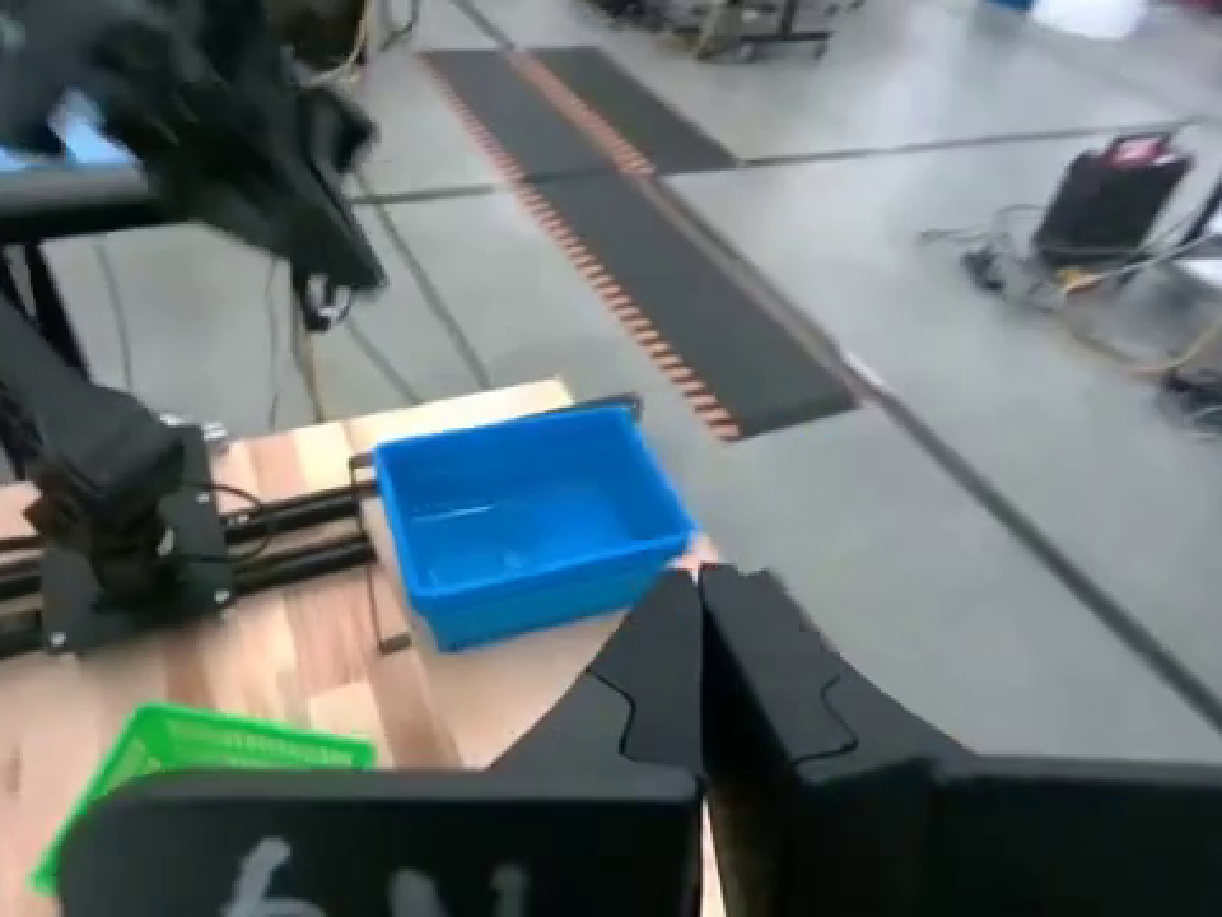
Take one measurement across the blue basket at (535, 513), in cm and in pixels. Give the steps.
True size ≈ 12.7 cm
Edge pixels: (513, 421), (566, 620)
Size in pixels = √((566 − 513)² + (620 − 421)²) = 206 px
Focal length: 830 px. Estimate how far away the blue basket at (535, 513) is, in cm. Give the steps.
Depth = focal length × true size / size in pixels = 830 × 12.7 / 206 = 51.2 cm
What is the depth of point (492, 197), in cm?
299.6
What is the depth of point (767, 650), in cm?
8.0
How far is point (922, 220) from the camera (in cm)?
327.2
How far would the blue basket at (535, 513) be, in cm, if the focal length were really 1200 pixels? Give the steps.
Depth = focal length × true size / size in pixels = 1200 × 12.7 / 206 = 74.0 cm
